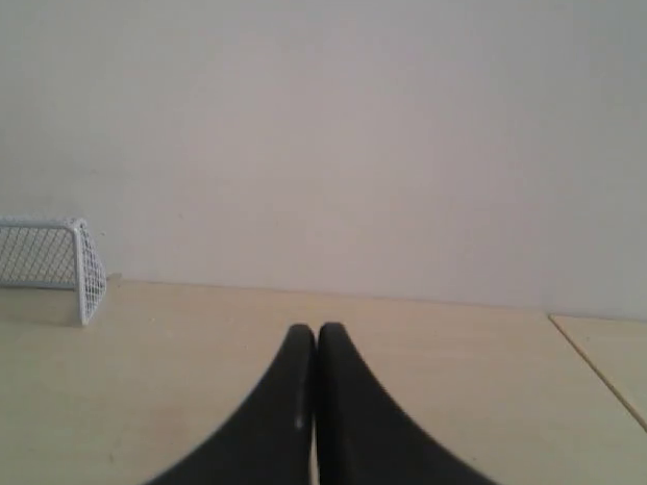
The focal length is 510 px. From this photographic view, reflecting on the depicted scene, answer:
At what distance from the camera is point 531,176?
0.631 m

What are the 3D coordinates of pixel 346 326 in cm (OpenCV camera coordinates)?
(2.8, 10.2, 63.1)

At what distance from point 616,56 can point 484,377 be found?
0.384m

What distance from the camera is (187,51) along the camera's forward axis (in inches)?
22.21

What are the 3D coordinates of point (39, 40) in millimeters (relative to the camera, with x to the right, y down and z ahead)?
(-311, -222, 558)

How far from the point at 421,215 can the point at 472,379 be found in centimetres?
20.6

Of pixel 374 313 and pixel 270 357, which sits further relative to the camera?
pixel 374 313

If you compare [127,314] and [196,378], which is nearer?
[196,378]

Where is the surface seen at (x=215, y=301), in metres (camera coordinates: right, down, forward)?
(-0.139, 0.075, 0.662)

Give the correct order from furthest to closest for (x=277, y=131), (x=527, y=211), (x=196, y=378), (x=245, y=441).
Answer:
1. (x=527, y=211)
2. (x=277, y=131)
3. (x=196, y=378)
4. (x=245, y=441)

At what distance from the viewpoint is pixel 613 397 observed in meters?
0.553

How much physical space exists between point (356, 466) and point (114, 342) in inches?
21.62

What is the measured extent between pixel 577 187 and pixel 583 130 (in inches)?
2.83

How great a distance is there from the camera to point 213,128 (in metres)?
0.601

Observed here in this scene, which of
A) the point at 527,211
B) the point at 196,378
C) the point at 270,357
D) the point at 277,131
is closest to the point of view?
the point at 196,378

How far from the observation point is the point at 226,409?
47.9cm

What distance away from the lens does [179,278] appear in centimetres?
68.8

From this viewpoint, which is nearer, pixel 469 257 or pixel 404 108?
pixel 404 108

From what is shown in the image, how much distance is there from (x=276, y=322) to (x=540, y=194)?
36.2 cm

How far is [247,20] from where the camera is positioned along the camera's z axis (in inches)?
21.70

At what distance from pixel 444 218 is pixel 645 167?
0.805ft

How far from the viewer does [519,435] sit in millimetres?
482

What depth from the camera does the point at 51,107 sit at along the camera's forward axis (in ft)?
1.933
